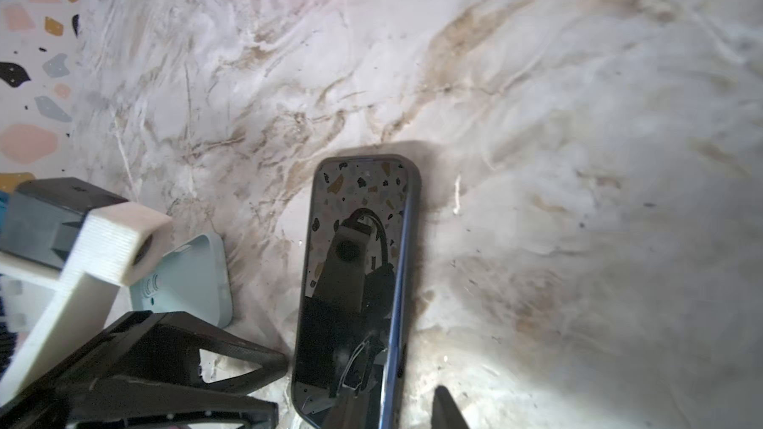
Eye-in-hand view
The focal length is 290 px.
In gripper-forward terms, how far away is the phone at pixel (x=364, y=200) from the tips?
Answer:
Looks like 8.7 centimetres.
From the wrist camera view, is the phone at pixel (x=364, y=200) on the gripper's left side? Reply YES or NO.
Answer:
YES
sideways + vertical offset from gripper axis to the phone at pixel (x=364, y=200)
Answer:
It's 1.5 centimetres to the left and 3.5 centimetres up in the gripper's frame.
